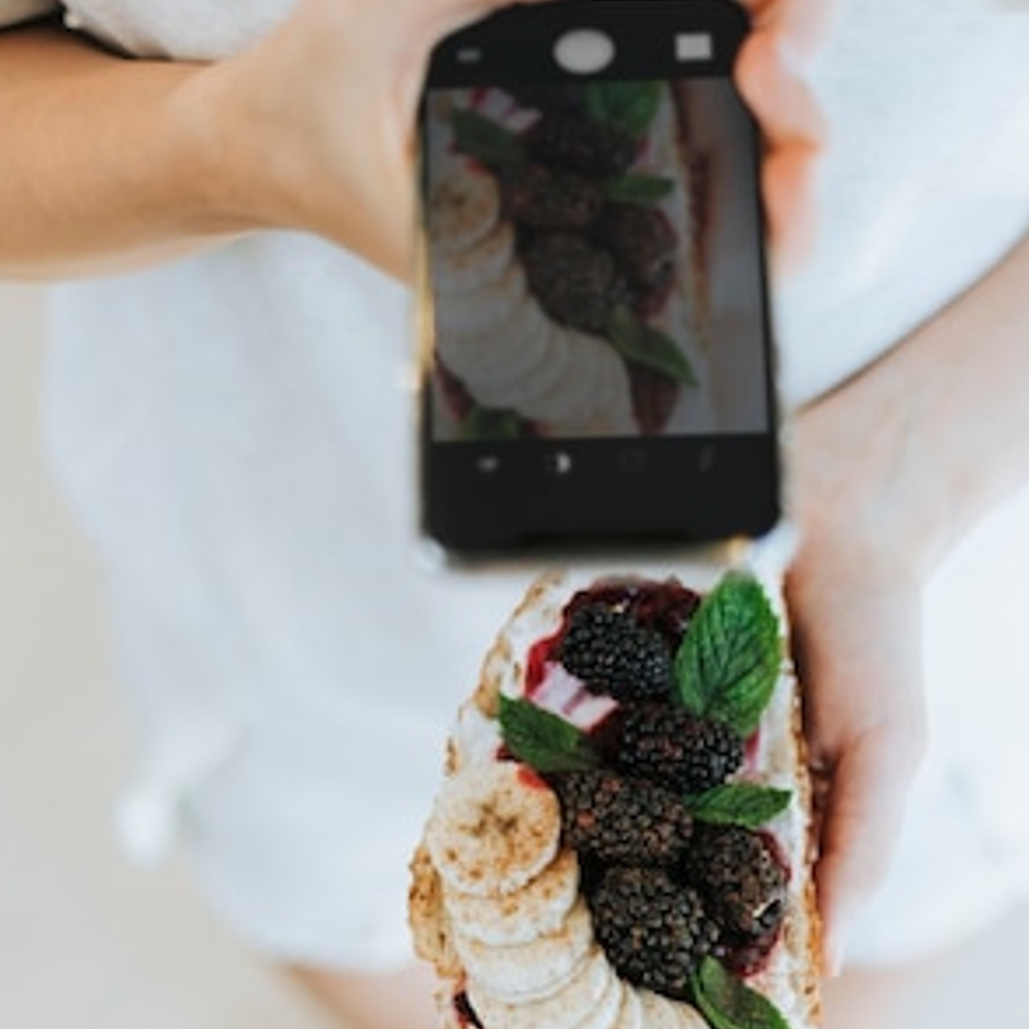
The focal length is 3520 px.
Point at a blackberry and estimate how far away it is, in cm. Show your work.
Location: (649, 925)
Endpoints: (607, 873), (687, 981)
Size in the image = √((687 - 607)² + (981 - 873)²) = 134 px
Real size ≈ 3.3 cm
Distance = focal length × real size / size in the image = 3520 × 3.3 / 134 = 86.7 cm
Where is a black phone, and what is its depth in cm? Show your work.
Location: (596, 281)
Endpoints: (589, 1), (596, 547)
Size in the image = √((596 - 589)² + (547 - 1)²) = 546 px
Real size ≈ 12.2 cm
Distance = focal length × real size / size in the image = 3520 × 12.2 / 546 = 78.7 cm
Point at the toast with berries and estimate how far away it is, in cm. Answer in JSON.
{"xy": [628, 901], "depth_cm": 86.7}
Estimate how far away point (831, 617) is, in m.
0.97
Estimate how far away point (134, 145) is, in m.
0.89
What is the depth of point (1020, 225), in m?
0.98
